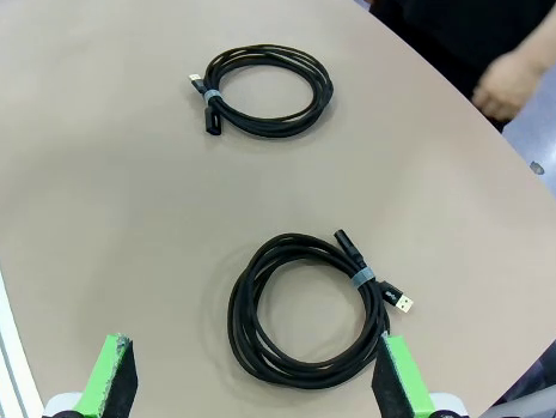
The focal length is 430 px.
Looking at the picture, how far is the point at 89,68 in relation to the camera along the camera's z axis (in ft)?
1.65

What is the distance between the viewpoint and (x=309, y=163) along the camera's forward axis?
0.45 m

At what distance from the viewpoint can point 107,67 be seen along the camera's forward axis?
50.7cm

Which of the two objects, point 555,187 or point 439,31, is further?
point 555,187

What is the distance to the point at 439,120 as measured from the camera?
0.52 m

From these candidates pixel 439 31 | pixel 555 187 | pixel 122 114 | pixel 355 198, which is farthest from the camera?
pixel 555 187

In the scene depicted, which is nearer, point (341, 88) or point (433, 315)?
point (433, 315)

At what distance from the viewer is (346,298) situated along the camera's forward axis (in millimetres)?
374

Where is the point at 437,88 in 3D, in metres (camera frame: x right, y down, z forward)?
(0.220, -0.167, 0.554)

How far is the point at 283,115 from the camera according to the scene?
486 mm

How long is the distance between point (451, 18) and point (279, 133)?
0.43m

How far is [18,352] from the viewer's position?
1.425ft

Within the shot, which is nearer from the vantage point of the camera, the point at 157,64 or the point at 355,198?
the point at 355,198

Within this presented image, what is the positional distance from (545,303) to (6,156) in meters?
0.62

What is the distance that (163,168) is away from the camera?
42.9cm

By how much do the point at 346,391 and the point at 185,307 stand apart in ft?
0.50

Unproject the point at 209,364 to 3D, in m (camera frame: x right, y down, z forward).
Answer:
(-0.054, 0.125, 0.328)

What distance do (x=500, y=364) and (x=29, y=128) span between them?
0.56 meters

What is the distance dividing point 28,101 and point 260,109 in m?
0.29

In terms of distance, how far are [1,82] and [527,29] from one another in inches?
31.22

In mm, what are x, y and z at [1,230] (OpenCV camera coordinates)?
(-275, 18, 368)

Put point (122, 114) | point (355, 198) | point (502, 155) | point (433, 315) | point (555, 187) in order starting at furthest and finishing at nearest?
point (555, 187) → point (502, 155) → point (122, 114) → point (355, 198) → point (433, 315)

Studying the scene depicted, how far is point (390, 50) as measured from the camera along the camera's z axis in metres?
0.58
